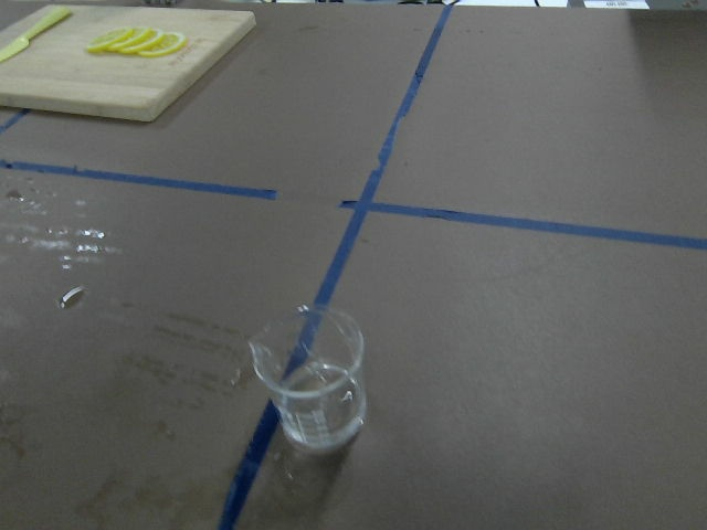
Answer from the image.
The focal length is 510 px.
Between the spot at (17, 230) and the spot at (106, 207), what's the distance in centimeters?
6.9

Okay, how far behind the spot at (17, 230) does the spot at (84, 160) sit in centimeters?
6.0

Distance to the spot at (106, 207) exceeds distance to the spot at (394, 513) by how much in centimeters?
17.8

